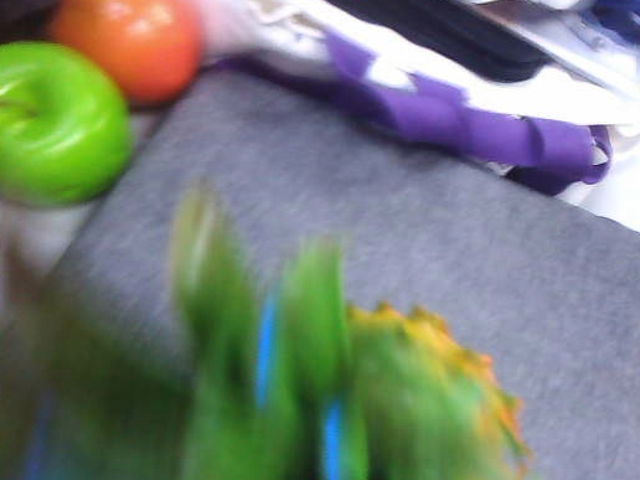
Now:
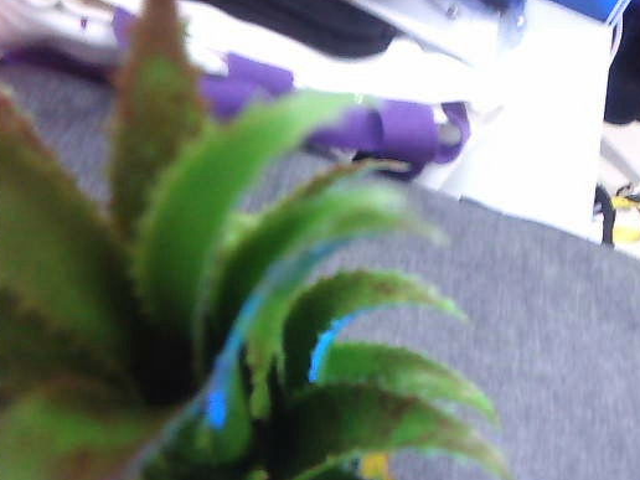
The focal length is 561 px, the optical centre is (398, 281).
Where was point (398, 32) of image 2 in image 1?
[549, 60]
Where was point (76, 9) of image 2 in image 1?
[293, 26]
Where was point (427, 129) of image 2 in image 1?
[583, 148]
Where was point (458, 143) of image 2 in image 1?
[604, 166]
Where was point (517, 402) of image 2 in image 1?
out of view
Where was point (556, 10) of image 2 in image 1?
out of view
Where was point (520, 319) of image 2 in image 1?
out of view
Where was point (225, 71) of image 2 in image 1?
[411, 87]
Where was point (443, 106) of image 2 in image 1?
[591, 128]
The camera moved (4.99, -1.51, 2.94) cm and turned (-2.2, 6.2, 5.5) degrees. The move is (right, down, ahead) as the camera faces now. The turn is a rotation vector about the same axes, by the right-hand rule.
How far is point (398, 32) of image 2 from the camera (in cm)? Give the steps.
Match in image 1: (549, 60)
Lens distortion: small
With the camera's turn undone = (549, 60) rotated by (2.2, -6.2, -5.5) degrees = (465, 29)
Parallax in x = 465 − 398 = 67 px
Pixels from centre = 465 − 398 = 67 px
Depth = (focal length × move right − pixels from centre × move ahead) ÷ parallax = (561 × 4.99 − 67 × 2.94) ÷ 67 = (2799.39 − 196.98) ÷ 67 = 2602.41 ÷ 67 = 38.8 cm
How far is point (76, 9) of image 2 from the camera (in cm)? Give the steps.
Match in image 1: (293, 26)
Lens distortion: small
With the camera's turn undone = (293, 26) rotated by (2.2, -6.2, -5.5) degrees = (200, 6)
Parallax in x = 200 − 76 = 124 px
Pixels from centre = 200 − 398 = -198 px
Depth = (focal length × move right − pixels from centre × move ahead) ÷ parallax = (561 × 4.99 − (-198) × 2.94) ÷ 124 = (2799.39 − (-582.12)) ÷ 124 = 3381.51 ÷ 124 = 27.3 cm
